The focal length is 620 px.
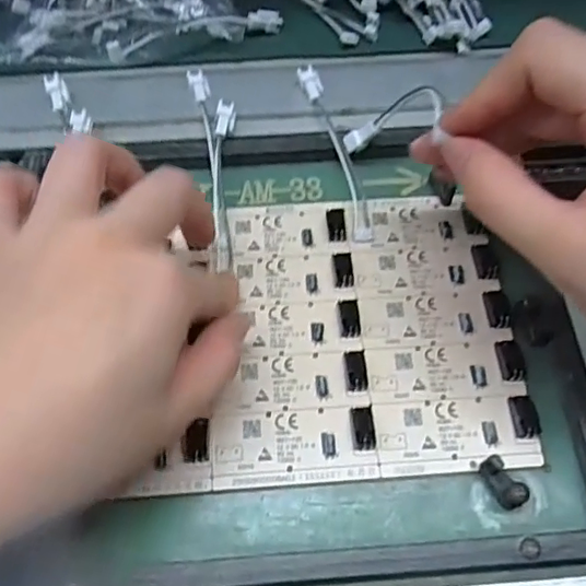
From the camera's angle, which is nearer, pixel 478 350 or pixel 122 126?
pixel 478 350

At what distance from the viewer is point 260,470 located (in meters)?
0.243

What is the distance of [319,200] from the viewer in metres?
0.302

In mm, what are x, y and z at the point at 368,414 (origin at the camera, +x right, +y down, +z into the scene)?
(30, 49, 249)

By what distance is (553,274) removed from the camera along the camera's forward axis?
7.79 inches

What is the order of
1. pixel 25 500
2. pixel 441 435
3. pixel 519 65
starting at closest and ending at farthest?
pixel 25 500, pixel 519 65, pixel 441 435

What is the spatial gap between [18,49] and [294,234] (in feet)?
0.602

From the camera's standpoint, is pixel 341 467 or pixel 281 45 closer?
pixel 341 467

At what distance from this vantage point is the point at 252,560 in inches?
8.71

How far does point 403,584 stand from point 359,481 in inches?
1.54

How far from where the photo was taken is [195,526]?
0.235 m

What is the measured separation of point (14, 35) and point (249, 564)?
0.951 feet

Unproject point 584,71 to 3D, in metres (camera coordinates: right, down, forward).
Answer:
(0.084, -0.064, 0.180)

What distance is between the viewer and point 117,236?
0.624ft

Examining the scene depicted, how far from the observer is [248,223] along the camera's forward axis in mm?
295

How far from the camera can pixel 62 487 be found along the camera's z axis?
0.175 metres

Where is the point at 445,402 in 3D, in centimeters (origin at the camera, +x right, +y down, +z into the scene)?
(6.3, 4.5, 25.6)

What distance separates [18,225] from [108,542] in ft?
0.387

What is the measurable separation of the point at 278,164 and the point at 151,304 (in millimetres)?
150

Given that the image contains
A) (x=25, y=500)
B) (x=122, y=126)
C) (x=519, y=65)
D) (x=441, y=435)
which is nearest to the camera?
(x=25, y=500)

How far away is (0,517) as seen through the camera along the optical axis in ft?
0.538

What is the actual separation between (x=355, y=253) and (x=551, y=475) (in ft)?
0.402

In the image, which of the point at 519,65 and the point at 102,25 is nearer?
the point at 519,65
